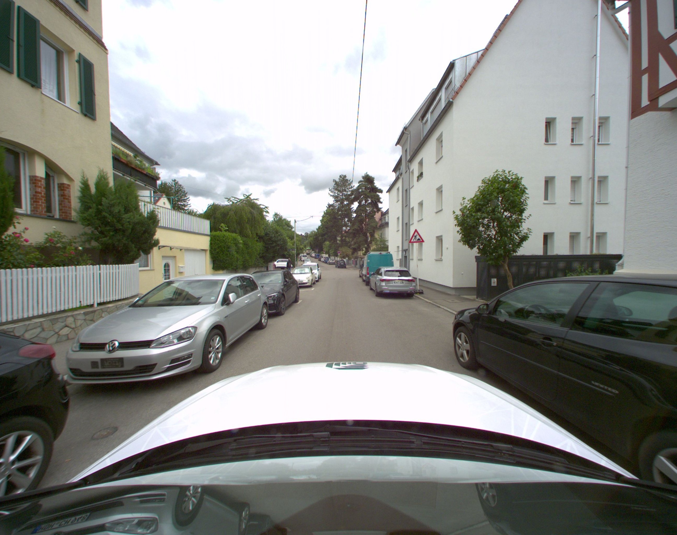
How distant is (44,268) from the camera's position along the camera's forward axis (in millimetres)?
4912

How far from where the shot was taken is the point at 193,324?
3.53 metres

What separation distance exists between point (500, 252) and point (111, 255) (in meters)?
12.4

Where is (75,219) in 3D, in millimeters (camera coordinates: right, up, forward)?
(-7738, 1336, 7330)

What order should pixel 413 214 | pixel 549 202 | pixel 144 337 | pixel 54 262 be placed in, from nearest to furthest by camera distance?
1. pixel 144 337
2. pixel 54 262
3. pixel 549 202
4. pixel 413 214

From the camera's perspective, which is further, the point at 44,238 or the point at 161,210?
the point at 161,210

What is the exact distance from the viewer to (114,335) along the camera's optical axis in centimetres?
321

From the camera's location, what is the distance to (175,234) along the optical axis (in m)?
12.2

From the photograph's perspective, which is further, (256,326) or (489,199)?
(489,199)

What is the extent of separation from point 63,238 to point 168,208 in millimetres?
6119

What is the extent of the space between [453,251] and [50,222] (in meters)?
14.3

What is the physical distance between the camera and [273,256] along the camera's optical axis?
25.5m

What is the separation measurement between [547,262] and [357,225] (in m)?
37.5

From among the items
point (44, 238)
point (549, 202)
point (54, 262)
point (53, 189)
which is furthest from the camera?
point (549, 202)

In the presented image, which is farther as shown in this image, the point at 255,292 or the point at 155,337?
the point at 255,292

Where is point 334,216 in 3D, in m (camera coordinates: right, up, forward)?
(-2.39, 13.24, 69.24)

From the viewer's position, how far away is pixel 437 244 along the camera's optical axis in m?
14.7

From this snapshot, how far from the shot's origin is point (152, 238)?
7.91m

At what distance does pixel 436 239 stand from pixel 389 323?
949 centimetres

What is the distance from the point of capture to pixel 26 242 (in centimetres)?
512

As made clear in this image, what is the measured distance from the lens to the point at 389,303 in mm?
10253

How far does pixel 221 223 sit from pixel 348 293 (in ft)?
35.8

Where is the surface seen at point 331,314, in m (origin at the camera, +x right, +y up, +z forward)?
(-0.38, -1.50, 7.92)
